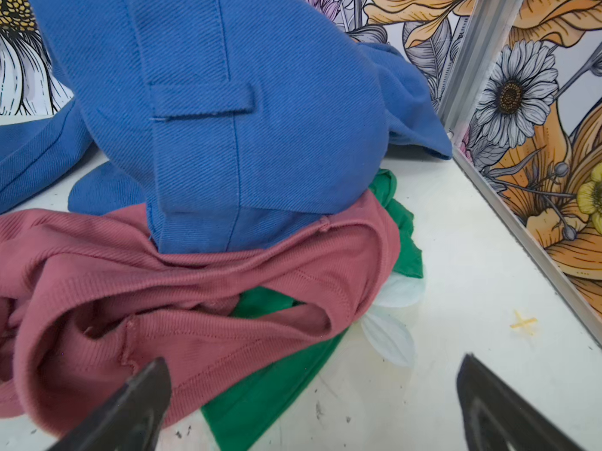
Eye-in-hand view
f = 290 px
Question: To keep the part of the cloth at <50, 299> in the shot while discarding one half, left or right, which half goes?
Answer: right

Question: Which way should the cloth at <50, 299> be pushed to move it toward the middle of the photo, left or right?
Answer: right

